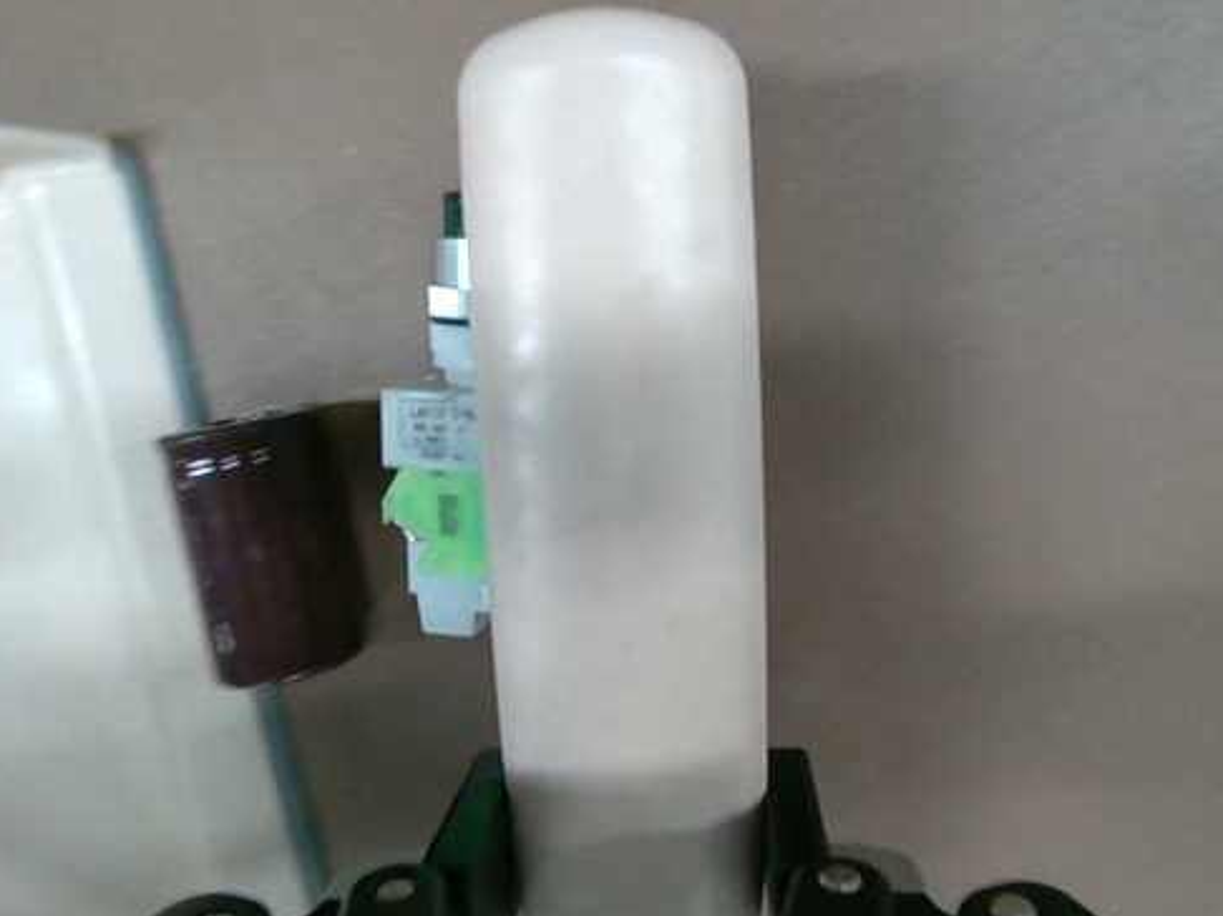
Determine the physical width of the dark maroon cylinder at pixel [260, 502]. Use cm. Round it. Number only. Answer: 3
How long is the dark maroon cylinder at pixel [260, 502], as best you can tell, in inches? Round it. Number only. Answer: 2
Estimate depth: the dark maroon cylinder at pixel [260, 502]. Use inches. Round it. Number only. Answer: 7
